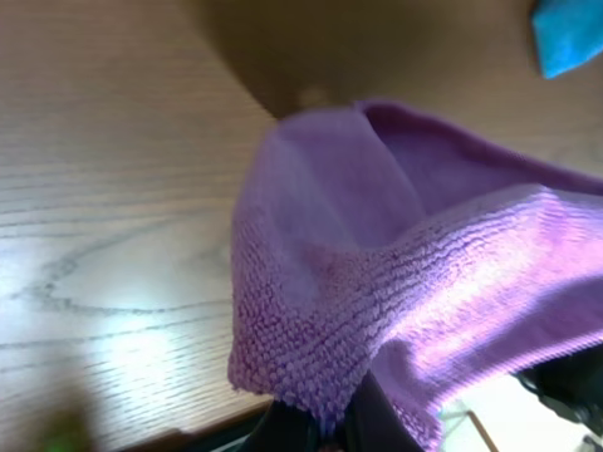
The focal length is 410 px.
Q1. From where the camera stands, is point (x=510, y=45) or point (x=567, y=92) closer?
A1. Point (x=510, y=45).

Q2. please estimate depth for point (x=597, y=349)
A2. 401 mm.

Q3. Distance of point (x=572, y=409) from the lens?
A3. 396 mm.

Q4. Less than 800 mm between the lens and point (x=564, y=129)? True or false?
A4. True.

